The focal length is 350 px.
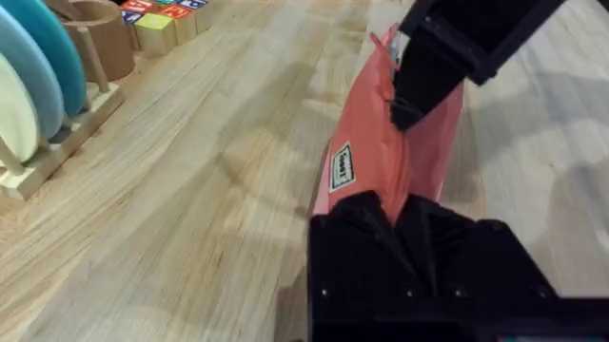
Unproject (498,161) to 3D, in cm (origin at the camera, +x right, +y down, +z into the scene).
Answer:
(19.0, -1.3, 33.5)

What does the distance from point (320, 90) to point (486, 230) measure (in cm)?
27.5

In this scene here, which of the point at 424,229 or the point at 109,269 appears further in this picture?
the point at 109,269

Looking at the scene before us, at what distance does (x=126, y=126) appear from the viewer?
11.94 inches

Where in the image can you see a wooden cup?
(100, 38)

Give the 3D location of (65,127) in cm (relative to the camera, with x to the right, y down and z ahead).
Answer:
(-18.4, -3.6, 27.0)

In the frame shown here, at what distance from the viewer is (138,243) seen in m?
0.231

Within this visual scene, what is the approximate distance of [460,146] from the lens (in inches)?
13.47

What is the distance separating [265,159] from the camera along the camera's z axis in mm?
298

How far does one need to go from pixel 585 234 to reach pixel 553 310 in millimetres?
254

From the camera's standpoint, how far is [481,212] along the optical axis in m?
0.288

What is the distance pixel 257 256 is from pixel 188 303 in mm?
51

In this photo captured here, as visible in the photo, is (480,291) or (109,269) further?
(109,269)

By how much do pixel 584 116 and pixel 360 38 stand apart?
0.287 m

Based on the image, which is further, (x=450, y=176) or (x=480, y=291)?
(x=450, y=176)

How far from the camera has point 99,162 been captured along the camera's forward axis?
273mm

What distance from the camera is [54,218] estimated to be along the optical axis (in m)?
0.236

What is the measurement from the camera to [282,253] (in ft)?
0.787
